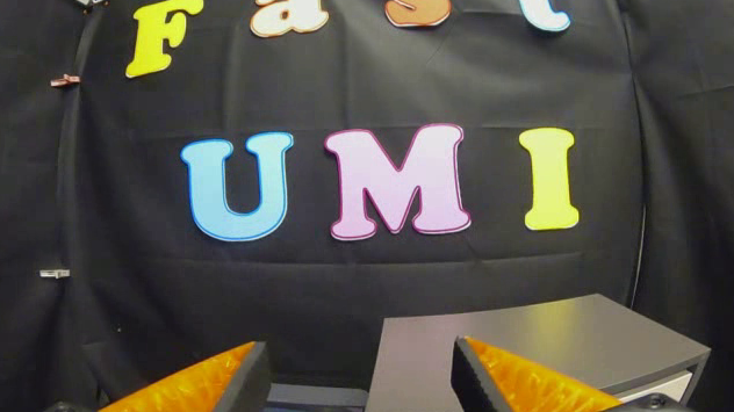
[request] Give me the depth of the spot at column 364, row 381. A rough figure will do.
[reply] roughly 43 cm
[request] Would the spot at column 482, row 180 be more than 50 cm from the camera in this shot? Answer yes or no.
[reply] no
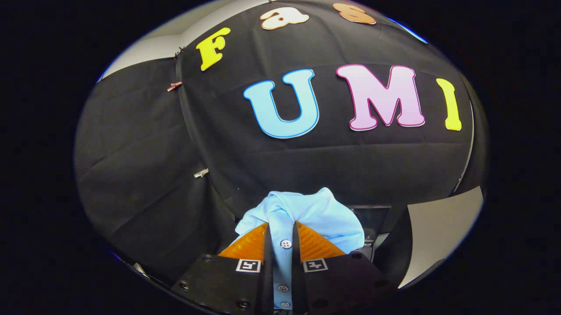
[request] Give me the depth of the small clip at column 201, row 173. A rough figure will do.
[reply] roughly 87 cm
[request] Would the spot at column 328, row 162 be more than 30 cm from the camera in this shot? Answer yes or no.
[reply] yes
